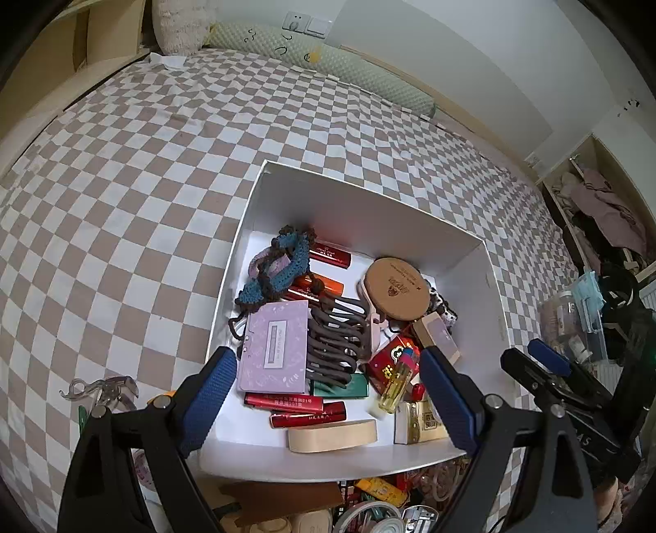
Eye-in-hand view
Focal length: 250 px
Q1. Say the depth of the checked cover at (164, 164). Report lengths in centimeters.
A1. About 29.9 cm

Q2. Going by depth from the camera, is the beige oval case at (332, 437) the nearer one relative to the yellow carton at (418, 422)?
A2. Yes

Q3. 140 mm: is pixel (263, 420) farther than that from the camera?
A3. Yes

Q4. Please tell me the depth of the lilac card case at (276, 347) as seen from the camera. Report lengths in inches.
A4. About 9.0 in

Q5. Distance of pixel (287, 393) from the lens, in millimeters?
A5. About 201 mm

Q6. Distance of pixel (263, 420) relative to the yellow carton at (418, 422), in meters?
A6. About 0.176 m

